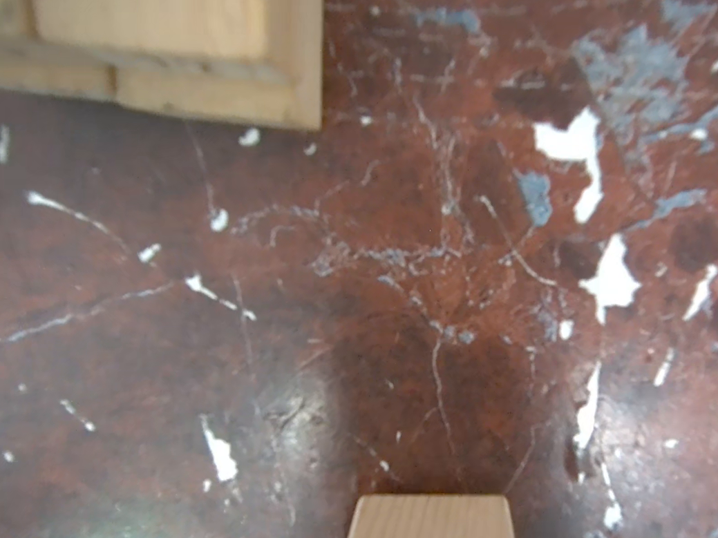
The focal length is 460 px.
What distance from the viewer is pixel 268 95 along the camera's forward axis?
0.225 feet

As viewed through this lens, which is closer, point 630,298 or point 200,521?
point 630,298

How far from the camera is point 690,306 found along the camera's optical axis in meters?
0.08

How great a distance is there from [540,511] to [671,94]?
0.08m

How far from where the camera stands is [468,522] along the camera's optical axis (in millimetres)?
81

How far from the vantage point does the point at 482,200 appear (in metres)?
0.08

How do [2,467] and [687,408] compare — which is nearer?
[687,408]

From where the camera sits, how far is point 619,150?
0.246 feet

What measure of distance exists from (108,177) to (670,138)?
0.320 feet

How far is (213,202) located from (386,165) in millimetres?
31

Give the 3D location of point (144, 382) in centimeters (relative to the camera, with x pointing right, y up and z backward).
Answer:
(-4.1, -2.1, -9.9)

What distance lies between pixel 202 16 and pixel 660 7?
0.220 ft

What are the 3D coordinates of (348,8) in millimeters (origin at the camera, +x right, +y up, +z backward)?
(-1, 39, -80)

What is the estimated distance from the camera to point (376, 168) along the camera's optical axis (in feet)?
0.27

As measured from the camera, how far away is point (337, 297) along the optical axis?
0.291ft

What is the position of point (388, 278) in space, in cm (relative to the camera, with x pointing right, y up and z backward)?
(0.6, -0.2, -8.6)

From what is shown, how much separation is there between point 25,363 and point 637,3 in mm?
126

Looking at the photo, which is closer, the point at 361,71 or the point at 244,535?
the point at 361,71

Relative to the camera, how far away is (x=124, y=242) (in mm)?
94

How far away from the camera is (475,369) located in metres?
0.09
